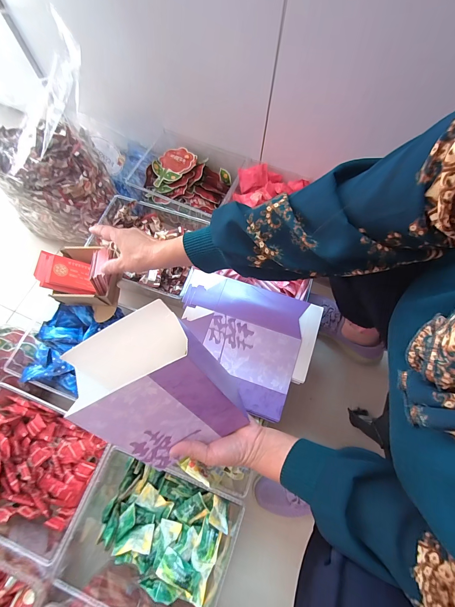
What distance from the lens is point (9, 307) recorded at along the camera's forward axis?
0.71 m

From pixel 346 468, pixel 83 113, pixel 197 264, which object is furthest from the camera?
pixel 83 113

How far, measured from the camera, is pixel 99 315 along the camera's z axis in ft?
1.81

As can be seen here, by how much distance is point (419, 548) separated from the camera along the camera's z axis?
0.23 meters

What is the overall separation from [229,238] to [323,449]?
291mm

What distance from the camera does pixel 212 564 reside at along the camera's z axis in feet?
1.53

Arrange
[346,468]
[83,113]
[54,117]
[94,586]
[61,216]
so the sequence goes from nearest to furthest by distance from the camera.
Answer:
[346,468] < [94,586] < [54,117] < [61,216] < [83,113]

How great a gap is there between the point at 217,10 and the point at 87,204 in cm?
50.4

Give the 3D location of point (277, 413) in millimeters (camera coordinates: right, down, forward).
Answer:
(87, 191, 472)

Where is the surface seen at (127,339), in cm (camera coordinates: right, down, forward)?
(-12.8, 4.5, 34.5)

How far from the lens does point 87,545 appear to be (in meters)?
0.50

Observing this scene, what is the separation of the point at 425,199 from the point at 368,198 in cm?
4.5

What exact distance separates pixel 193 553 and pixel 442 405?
51.1 centimetres

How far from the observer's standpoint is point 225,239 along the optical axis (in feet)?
1.09

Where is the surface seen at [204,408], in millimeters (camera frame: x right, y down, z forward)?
(-29, 130, 336)

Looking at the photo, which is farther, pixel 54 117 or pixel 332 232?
pixel 54 117

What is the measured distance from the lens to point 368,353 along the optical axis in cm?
62.1

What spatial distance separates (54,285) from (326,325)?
582 millimetres

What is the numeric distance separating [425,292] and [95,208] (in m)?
0.65

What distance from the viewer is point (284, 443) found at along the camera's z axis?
1.182ft

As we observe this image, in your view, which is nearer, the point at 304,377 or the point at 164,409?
the point at 164,409

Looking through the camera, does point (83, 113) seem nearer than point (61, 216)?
No

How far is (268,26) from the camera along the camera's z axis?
634 mm
